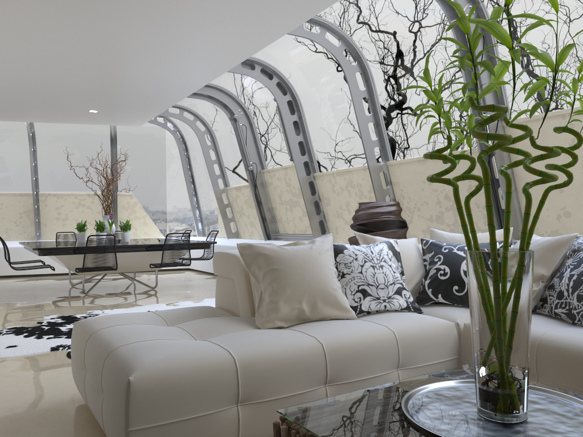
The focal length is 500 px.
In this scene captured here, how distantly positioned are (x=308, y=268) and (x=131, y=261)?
5.21 m

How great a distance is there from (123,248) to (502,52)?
205 inches

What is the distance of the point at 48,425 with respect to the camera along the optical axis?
2.62 m

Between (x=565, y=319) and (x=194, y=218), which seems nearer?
(x=565, y=319)

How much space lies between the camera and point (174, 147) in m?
11.1

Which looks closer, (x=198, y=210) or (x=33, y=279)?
(x=33, y=279)

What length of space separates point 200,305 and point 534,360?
14.9 ft

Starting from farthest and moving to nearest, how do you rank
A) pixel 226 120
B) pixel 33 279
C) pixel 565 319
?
pixel 33 279
pixel 226 120
pixel 565 319

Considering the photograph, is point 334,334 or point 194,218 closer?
point 334,334

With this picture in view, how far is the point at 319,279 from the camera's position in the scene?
2.82 m

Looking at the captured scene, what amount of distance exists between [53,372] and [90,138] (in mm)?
7870

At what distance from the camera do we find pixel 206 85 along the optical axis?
8.02m

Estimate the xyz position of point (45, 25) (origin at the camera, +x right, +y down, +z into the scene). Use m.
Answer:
(-2.29, -1.79, 4.70)

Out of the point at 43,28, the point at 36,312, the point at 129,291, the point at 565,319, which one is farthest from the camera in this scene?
the point at 129,291

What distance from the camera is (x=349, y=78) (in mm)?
5754

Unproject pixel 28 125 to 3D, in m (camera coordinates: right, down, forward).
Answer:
(-5.11, -1.81, 9.81)

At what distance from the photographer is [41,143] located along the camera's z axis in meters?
10.3

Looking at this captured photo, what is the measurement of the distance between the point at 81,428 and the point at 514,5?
441 centimetres

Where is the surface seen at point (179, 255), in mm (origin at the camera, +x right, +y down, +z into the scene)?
(-1714, 571, 7737)

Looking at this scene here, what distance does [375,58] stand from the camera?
567 centimetres

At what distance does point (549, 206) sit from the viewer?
4453 mm

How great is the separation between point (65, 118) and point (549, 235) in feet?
25.6

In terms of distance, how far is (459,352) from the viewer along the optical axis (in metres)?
2.86
